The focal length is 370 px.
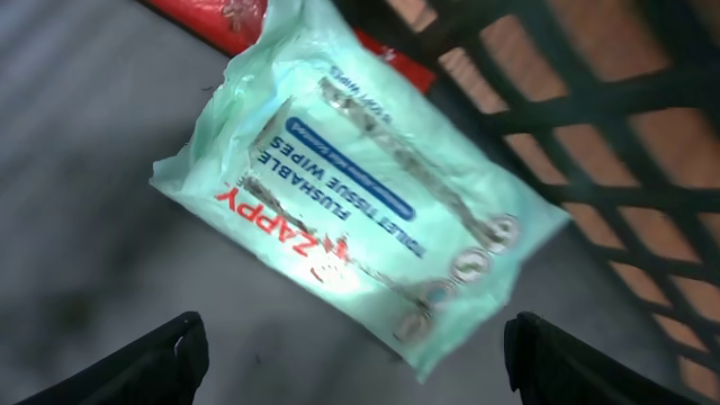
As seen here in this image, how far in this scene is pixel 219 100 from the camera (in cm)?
10.3

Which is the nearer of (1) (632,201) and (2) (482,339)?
(1) (632,201)

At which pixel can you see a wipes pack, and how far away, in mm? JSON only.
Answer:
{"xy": [360, 191], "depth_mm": 112}

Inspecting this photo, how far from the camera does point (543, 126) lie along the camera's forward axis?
111mm

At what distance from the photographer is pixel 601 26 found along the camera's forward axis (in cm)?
7.6

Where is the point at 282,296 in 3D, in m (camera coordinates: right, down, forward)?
(-0.030, 0.036, 0.142)

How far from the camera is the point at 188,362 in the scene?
0.087 metres

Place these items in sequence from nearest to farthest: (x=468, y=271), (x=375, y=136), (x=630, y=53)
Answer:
(x=630, y=53) < (x=375, y=136) < (x=468, y=271)

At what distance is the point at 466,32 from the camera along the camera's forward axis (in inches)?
4.05

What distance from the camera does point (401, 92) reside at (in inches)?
4.11

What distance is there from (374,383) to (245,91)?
0.126m

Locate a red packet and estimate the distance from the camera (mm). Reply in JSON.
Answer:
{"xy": [208, 21], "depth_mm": 114}

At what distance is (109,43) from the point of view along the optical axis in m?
0.118

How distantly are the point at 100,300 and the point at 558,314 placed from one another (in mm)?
190

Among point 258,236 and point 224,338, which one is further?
point 224,338

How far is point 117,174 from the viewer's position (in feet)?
0.407

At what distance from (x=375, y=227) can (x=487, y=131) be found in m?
0.056

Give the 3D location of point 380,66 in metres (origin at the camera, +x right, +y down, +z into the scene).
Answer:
(0.006, -0.038, 0.103)

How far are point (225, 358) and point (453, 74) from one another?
5.26 inches
